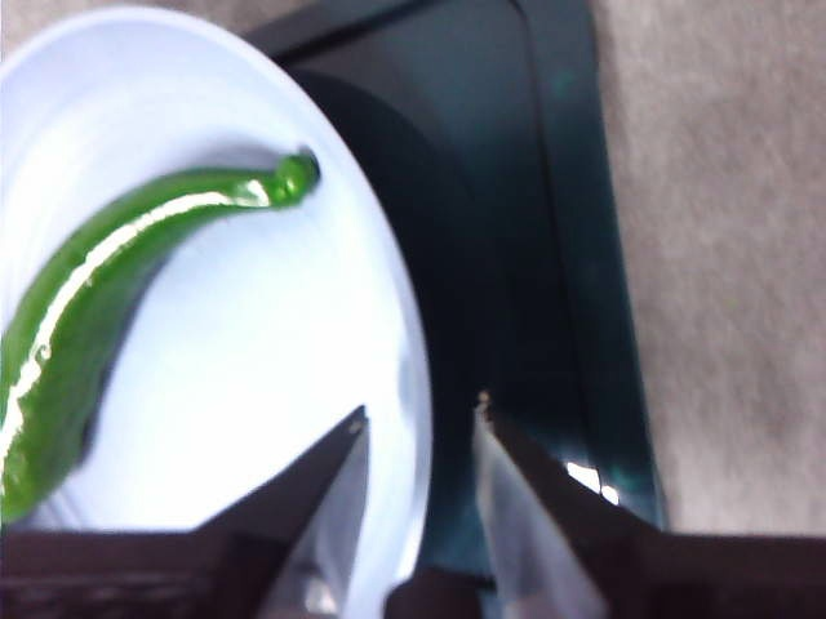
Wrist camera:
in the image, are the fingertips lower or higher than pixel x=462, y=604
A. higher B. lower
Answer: A
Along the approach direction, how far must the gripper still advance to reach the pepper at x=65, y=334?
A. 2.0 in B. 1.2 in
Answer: A
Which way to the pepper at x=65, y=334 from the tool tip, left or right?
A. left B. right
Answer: A
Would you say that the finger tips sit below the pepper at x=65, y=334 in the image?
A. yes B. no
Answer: A
